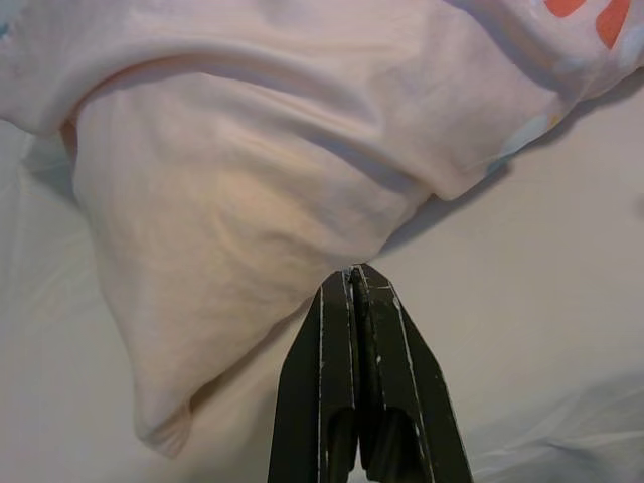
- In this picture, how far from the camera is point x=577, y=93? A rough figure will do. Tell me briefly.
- 0.23 meters or so.
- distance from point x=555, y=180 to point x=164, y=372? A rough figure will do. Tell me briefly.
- roughly 0.27 meters
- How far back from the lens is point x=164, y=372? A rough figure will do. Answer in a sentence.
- The camera is 0.19 meters from point x=164, y=372.
